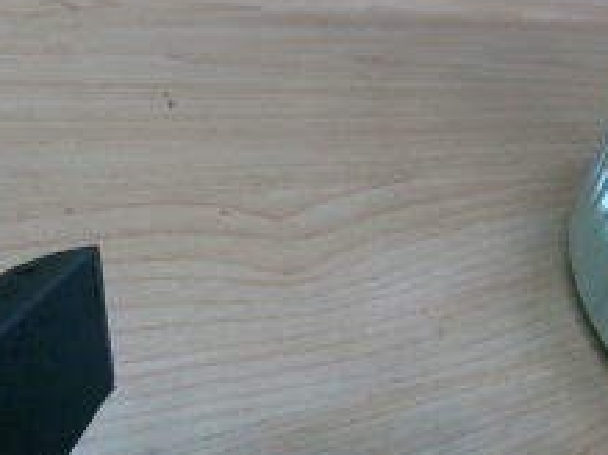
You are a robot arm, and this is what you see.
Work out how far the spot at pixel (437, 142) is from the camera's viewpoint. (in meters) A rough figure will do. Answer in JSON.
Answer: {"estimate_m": 0.26}
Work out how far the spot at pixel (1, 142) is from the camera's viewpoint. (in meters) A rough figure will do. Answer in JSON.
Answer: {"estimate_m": 0.21}
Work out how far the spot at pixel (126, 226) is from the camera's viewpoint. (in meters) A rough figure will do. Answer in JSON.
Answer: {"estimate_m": 0.19}
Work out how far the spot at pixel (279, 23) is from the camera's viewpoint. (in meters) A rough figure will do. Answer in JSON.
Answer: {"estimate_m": 0.31}
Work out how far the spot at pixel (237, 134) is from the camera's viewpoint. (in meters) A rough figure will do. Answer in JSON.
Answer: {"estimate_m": 0.24}
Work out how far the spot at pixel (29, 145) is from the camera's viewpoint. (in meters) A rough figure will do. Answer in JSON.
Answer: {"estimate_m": 0.21}
